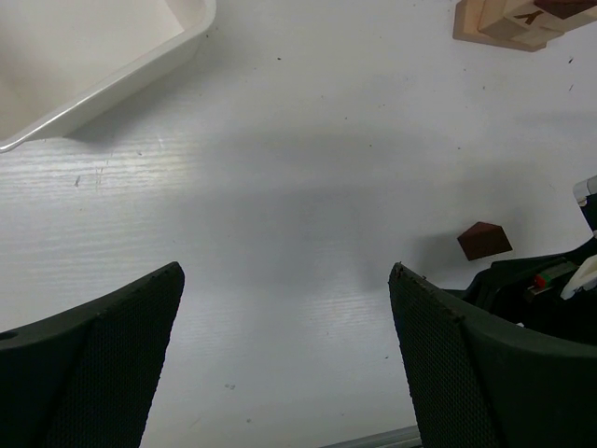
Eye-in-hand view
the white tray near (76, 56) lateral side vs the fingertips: left
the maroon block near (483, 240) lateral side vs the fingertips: right
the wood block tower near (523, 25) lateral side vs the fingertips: right
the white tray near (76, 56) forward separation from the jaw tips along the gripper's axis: 0.172 metres
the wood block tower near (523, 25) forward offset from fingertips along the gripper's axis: 0.231 metres
